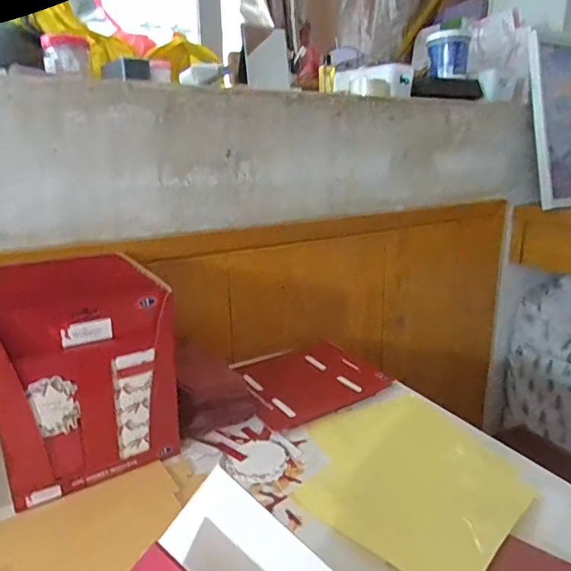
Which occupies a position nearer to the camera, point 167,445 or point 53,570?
point 53,570

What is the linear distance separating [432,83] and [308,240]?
2.117 feet

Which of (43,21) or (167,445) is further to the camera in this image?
(43,21)

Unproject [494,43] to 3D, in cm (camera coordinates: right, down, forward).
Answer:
(59.8, -69.2, 136.2)

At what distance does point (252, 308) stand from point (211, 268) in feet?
0.778

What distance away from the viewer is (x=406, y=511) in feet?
1.757

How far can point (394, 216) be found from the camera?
116.0cm

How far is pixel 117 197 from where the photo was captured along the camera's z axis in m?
0.779

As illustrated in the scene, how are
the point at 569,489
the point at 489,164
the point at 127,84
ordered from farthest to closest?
the point at 489,164 → the point at 127,84 → the point at 569,489

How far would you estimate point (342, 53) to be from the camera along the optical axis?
1454mm

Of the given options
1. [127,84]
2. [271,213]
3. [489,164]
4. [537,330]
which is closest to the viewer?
[127,84]

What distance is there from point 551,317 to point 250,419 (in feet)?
3.291

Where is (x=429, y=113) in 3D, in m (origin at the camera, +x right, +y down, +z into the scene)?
(0.332, -0.395, 1.094)

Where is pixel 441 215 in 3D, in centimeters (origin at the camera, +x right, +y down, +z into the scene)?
(41.1, -18.6, 125.6)

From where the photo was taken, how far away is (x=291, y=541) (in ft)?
1.029

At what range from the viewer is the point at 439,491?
57.1 centimetres

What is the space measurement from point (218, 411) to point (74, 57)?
736mm

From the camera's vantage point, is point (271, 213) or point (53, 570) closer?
point (53, 570)

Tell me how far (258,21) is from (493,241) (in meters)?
0.956

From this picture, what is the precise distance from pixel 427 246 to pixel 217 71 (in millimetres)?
779

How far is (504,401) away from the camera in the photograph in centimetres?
145.4

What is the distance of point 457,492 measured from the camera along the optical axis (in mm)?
574

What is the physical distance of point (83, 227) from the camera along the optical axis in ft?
2.497
